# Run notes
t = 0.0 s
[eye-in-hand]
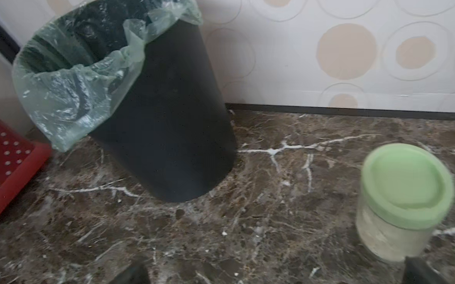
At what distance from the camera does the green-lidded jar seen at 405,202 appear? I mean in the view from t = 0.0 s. roughly 21.2 centimetres
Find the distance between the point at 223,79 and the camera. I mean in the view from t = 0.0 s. roughly 56.9 centimetres
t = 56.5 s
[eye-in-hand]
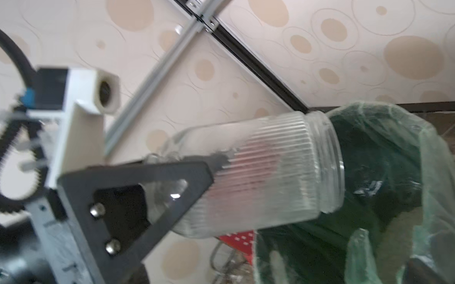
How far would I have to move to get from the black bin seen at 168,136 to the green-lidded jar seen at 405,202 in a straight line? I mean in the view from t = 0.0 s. roughly 27.9 centimetres
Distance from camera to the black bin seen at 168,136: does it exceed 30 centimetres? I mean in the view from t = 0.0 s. yes
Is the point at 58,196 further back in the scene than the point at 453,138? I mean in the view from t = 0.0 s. yes
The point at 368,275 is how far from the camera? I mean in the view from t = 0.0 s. roughly 30.0 centimetres
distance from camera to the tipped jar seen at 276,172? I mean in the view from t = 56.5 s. roughly 17.0 centimetres
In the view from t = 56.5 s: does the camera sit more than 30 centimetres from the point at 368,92 yes
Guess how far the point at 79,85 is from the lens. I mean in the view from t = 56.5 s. roughly 20.8 centimetres
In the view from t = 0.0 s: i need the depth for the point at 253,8 roughly 43.0 centimetres
